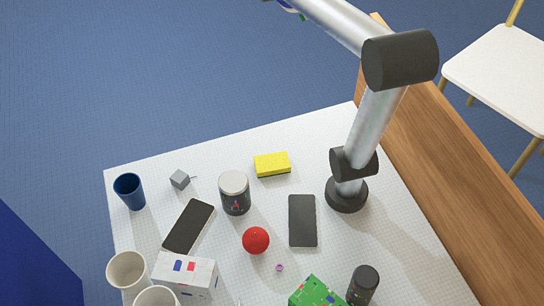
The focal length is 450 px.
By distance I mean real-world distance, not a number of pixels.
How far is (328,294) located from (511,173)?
41.65 inches

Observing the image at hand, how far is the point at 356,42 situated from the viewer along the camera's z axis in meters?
0.722

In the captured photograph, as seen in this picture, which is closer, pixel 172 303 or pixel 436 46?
pixel 436 46

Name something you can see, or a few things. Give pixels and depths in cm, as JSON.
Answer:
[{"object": "cup", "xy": [128, 272], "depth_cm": 102.5}, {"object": "cube", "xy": [180, 180], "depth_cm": 113.9}, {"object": "can", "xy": [362, 286], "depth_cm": 86.8}, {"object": "box", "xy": [186, 274], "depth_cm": 94.5}]

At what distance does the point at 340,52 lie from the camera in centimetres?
236.5

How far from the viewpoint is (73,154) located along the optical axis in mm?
1995

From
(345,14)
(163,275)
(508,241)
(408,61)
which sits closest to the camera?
(408,61)

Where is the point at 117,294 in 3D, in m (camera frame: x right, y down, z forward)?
(-0.560, 0.514, 1.615)

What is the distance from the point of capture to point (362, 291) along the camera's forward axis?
87.6 centimetres

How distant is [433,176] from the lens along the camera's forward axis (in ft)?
3.391

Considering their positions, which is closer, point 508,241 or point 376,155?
point 508,241

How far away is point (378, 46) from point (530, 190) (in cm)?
153.6

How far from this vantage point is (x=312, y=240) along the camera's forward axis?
106.3 cm

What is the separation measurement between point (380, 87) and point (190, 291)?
60.2cm

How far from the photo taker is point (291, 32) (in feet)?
8.101

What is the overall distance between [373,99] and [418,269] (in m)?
0.482

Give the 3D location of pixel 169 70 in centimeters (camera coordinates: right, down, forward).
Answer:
(-53.3, -42.9, 230.8)

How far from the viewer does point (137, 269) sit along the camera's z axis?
103.0 cm
